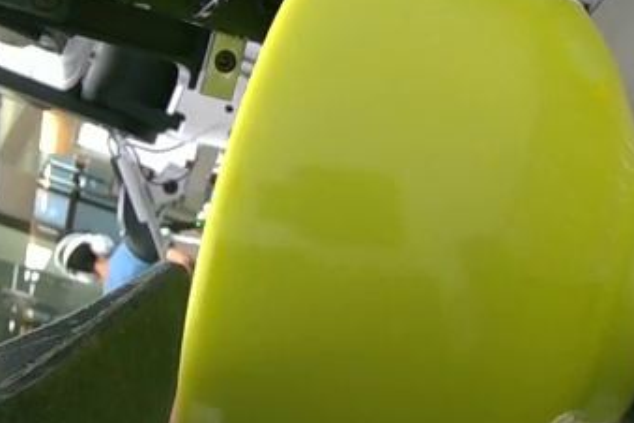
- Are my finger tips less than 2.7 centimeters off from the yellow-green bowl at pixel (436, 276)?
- No.
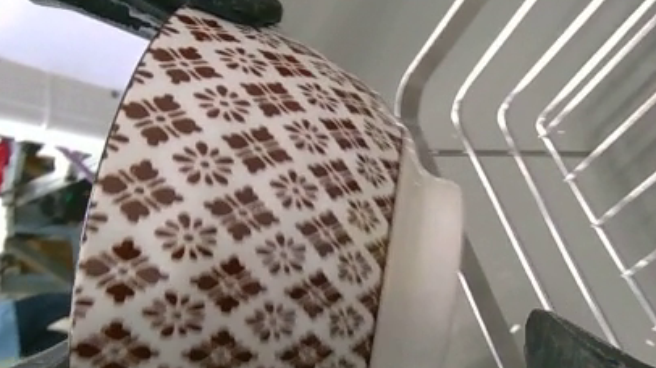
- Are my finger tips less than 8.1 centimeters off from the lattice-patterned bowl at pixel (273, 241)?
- Yes.
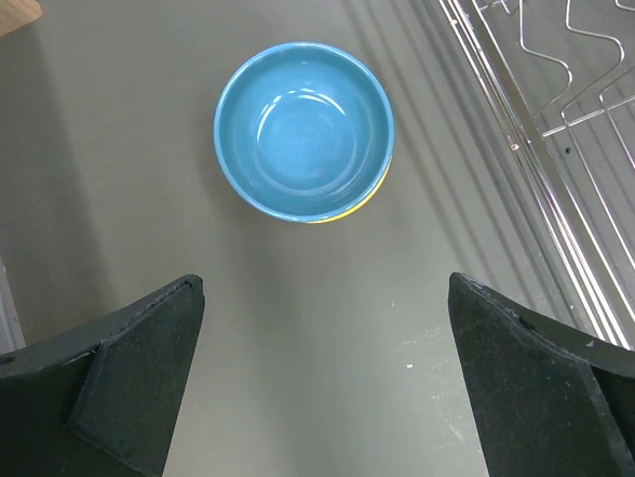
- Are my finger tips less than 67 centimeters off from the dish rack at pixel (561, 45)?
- Yes.
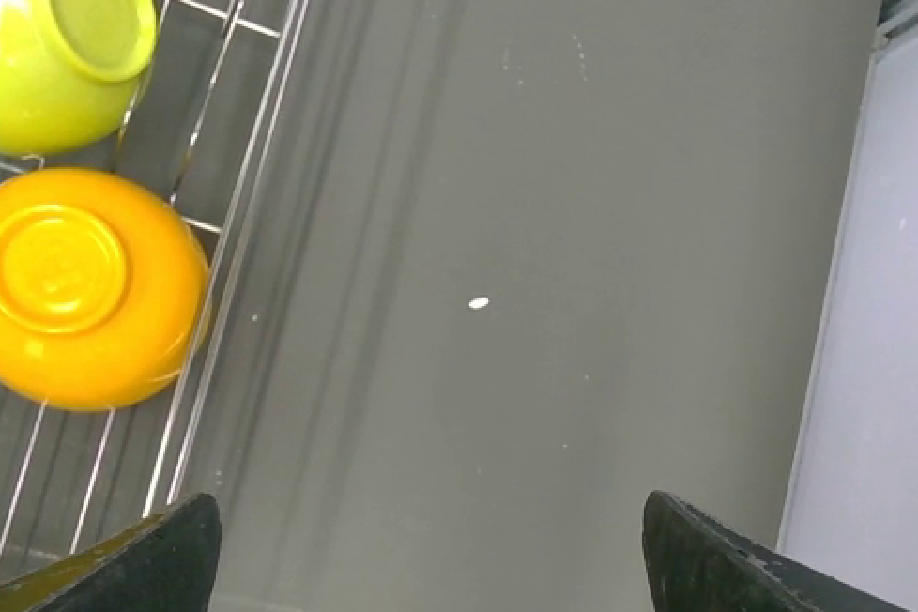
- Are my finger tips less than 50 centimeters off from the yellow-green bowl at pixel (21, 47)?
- Yes.
